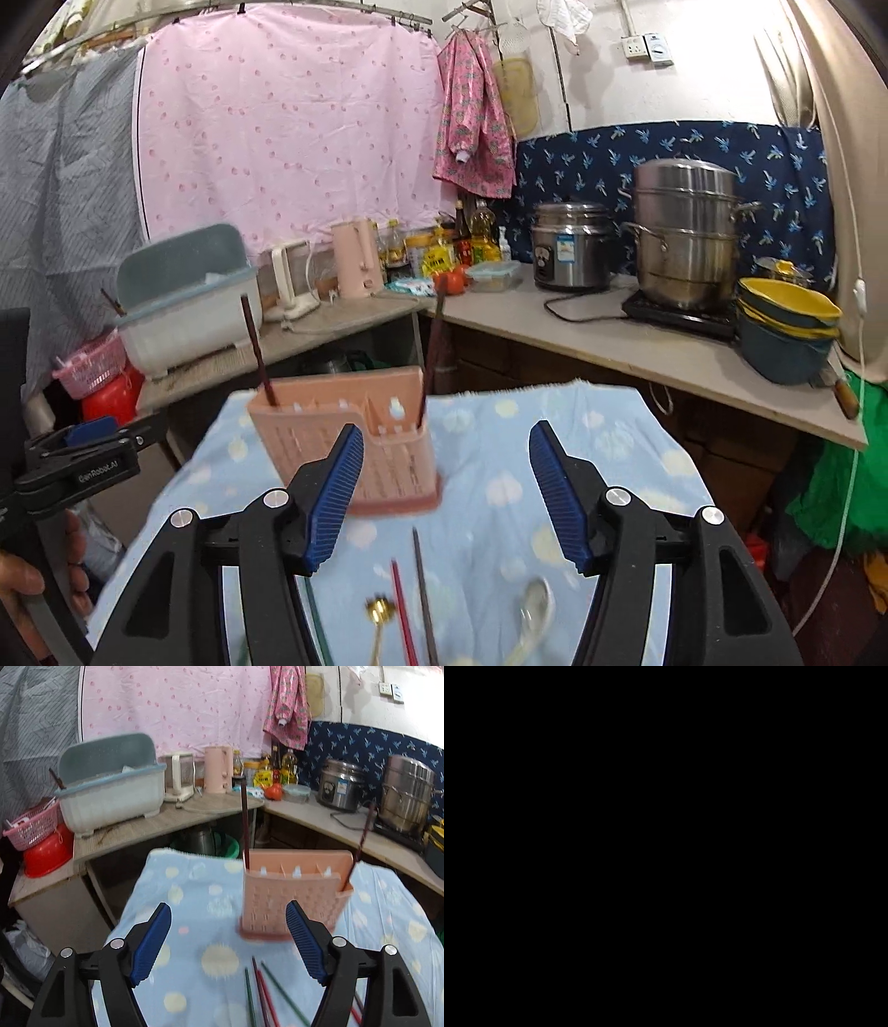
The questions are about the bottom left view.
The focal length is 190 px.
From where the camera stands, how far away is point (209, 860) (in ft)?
1.65

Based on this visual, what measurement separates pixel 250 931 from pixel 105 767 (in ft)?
2.54

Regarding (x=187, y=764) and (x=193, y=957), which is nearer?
(x=193, y=957)

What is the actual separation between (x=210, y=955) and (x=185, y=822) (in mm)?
447

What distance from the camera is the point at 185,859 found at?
1.650ft

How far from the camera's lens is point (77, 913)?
1.692ft

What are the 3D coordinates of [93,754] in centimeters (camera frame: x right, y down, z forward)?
(-48.7, -34.9, 55.5)

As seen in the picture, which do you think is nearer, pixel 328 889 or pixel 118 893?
pixel 328 889

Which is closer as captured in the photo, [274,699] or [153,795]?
[153,795]

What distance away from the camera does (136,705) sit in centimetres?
62.3

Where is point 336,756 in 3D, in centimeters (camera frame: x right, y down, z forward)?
(73.2, -58.8, 99.7)

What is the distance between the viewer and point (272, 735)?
44.06 inches

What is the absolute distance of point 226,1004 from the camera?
0.21 meters

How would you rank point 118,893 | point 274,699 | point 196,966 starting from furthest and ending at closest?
point 274,699
point 118,893
point 196,966

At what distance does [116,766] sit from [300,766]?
121.0cm

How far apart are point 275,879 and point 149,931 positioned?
0.19 m

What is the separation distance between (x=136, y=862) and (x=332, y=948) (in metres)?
0.95

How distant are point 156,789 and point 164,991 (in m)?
0.60

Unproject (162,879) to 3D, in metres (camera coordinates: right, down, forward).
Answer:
(-0.142, 0.076, 0.439)

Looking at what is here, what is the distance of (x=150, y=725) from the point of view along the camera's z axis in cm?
71.0

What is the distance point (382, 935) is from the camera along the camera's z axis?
0.865 ft

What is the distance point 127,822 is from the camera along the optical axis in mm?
635

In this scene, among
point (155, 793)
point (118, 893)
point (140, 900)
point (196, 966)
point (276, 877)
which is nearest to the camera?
point (276, 877)
